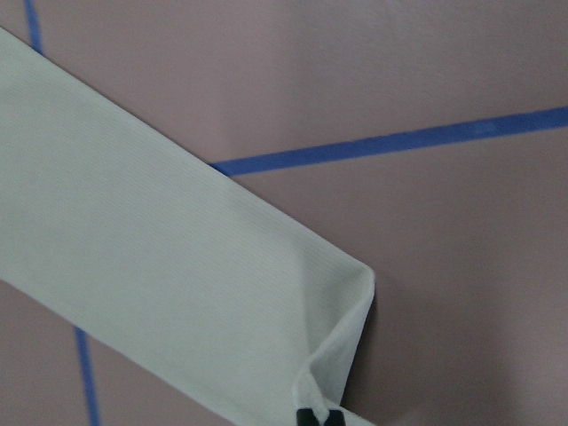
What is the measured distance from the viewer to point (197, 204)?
0.276 metres

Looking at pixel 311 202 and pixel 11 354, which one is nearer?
pixel 311 202

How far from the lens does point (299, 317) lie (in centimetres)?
25.7

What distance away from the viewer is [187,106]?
276 mm

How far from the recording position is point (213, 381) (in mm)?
282

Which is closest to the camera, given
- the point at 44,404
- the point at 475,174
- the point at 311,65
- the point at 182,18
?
the point at 475,174

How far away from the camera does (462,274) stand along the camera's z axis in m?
0.234

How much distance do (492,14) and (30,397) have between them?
43.2 cm

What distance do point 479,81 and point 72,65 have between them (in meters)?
0.276

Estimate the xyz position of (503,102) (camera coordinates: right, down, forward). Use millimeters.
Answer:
(118, -59, 222)

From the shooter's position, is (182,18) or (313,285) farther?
(182,18)

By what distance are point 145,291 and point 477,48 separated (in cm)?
26.1

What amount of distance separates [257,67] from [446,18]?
0.114 metres

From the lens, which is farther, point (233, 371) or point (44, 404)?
point (44, 404)

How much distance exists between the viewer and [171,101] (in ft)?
0.915

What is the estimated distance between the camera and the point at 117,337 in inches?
11.95

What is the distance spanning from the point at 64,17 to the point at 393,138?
25.7 centimetres

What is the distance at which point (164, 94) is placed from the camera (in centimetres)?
28.0

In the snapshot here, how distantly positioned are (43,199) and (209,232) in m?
0.143

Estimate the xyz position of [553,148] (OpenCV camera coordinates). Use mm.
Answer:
(142, -33, 216)

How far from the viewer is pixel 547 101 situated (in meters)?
0.216

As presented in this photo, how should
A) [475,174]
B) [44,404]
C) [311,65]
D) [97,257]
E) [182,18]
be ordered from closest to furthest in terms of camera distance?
1. [475,174]
2. [311,65]
3. [182,18]
4. [97,257]
5. [44,404]

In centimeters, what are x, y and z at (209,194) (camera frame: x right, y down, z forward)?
(-5.0, -1.1, 27.3)
